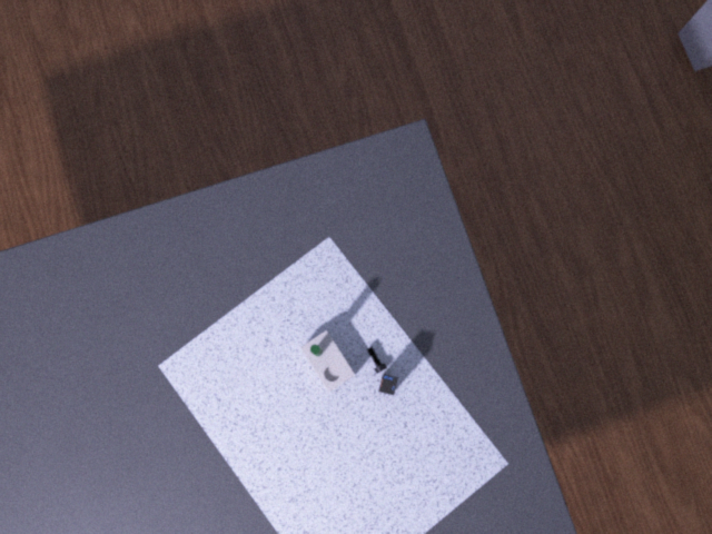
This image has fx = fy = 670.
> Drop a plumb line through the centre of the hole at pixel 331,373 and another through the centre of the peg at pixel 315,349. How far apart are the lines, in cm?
3.1
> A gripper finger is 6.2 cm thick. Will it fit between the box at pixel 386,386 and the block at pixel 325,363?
Nope
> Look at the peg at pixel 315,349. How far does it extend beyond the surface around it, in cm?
6.2
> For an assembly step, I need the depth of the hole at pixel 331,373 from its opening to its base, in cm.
0.7
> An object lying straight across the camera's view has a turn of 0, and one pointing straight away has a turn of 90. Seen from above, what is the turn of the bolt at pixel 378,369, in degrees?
61
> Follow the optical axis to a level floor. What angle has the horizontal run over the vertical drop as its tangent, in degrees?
10
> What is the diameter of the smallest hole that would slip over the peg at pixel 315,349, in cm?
1.1
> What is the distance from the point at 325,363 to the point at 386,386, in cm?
8.5
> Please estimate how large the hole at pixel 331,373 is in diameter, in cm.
1.9
